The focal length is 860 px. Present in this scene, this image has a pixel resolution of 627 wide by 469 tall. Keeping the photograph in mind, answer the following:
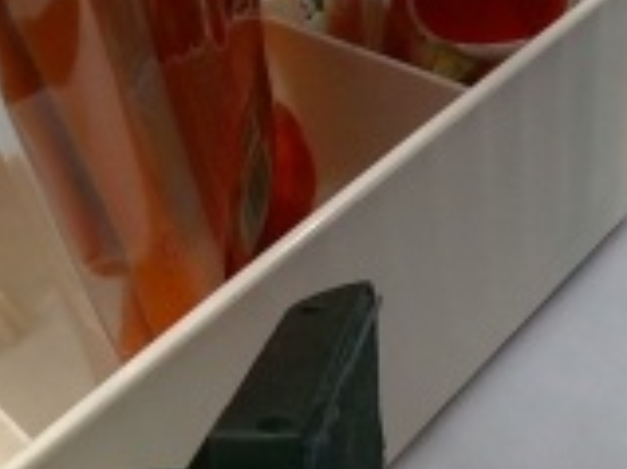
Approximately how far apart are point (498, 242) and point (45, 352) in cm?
14.4

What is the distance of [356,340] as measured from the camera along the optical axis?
0.09 meters

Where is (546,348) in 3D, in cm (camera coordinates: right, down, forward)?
(6.4, 3.1, 22.7)

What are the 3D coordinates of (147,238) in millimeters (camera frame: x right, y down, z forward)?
(-24, 1, 135)

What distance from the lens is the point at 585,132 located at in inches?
8.00

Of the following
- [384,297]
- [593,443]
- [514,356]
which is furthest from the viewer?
[514,356]

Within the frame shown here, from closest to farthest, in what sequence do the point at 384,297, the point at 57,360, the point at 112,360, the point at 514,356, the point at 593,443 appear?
the point at 112,360 → the point at 384,297 → the point at 593,443 → the point at 514,356 → the point at 57,360

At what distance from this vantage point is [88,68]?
0.10 meters

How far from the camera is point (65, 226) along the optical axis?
0.442 ft

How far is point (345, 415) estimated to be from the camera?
7.9 cm

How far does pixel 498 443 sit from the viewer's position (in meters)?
0.21

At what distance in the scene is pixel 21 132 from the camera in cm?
11.1

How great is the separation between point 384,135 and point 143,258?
0.12m

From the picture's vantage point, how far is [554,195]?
0.671ft

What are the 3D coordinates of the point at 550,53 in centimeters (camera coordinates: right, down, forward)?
(4.9, -3.8, 17.4)

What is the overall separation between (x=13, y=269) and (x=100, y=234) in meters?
0.15

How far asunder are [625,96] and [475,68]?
0.04 meters

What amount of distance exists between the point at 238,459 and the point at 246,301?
56mm

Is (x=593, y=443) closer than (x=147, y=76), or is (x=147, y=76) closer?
(x=147, y=76)

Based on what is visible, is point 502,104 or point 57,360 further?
point 57,360

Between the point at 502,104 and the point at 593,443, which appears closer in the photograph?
the point at 502,104

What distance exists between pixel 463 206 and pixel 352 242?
34 mm

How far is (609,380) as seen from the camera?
21.4 cm
